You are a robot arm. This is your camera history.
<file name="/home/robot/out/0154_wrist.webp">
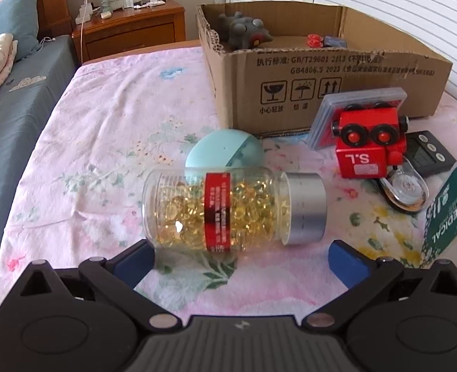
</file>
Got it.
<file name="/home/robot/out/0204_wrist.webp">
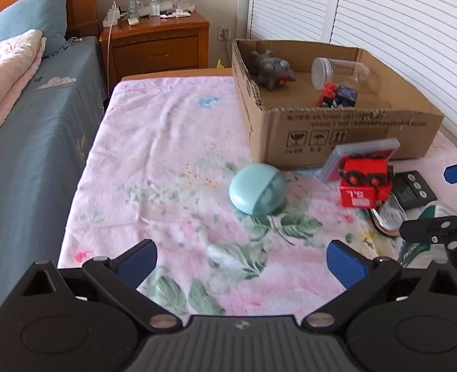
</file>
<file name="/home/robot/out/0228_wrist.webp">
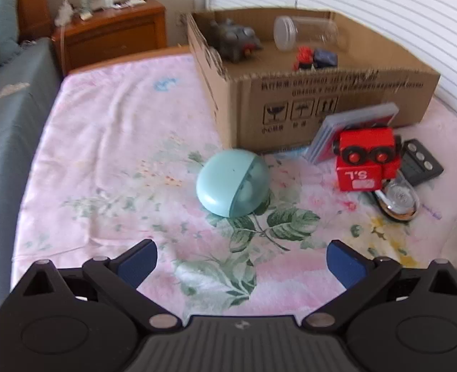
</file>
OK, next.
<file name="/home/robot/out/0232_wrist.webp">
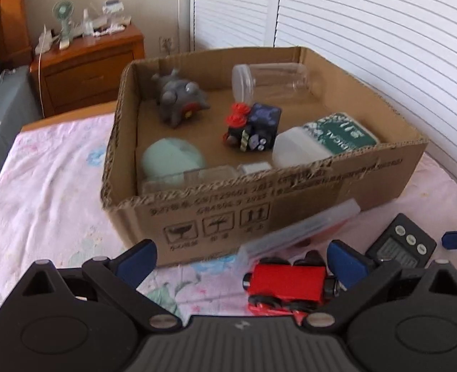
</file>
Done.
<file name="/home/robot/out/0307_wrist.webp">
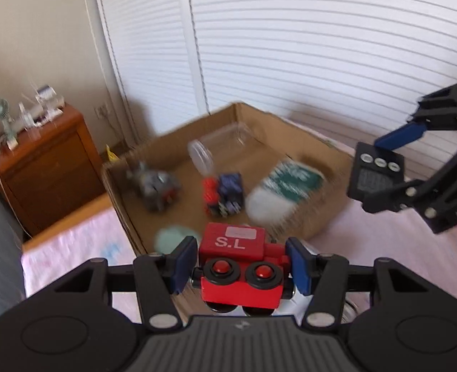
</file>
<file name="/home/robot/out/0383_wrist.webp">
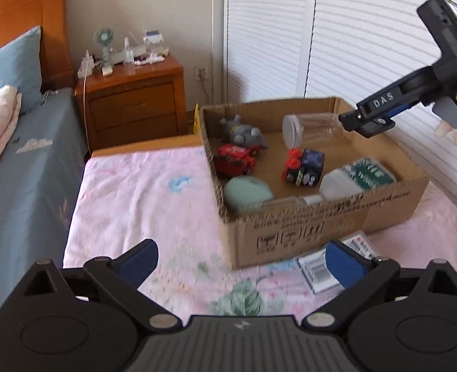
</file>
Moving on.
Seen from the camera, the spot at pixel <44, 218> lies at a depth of 487 mm.
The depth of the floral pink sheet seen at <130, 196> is 357 mm.
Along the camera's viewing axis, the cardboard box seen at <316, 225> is 247 mm out.
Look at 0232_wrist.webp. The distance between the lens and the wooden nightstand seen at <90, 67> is 868 mm.
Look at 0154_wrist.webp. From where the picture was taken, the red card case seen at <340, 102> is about 167 mm away.
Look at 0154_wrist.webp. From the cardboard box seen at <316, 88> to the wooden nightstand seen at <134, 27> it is 997 mm.
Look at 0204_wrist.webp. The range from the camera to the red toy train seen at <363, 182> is 221 mm.
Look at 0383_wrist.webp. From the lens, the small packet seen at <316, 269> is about 251 mm away.
